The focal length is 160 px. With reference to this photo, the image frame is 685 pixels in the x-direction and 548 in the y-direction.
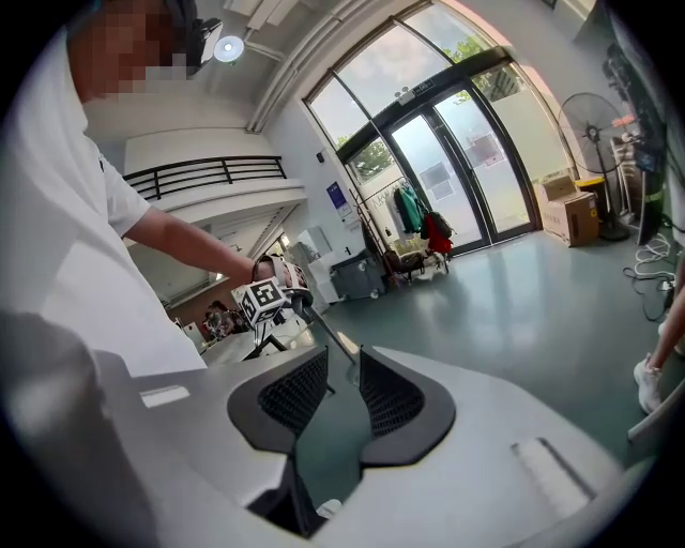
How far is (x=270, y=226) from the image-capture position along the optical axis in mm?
4423

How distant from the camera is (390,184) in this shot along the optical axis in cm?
232.1

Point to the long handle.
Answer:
(333, 336)

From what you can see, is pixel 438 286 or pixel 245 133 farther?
pixel 245 133

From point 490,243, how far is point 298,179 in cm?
383.9

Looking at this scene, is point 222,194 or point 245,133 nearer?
point 222,194

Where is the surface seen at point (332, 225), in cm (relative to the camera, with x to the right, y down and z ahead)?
(-21.3, -89.1, 327.1)

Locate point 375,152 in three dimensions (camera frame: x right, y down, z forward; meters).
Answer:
(0.565, -2.017, 2.437)

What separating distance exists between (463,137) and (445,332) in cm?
257.2

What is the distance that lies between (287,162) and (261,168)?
24.64 inches

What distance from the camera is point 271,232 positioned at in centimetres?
456.8

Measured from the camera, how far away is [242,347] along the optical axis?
0.95 m

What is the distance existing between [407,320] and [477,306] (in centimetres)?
71.0

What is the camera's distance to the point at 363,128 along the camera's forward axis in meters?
2.26

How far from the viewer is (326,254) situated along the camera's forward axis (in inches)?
133.67

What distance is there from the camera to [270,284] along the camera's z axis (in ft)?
1.14

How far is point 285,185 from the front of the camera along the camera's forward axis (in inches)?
116.43

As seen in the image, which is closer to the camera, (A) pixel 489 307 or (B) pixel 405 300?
(A) pixel 489 307
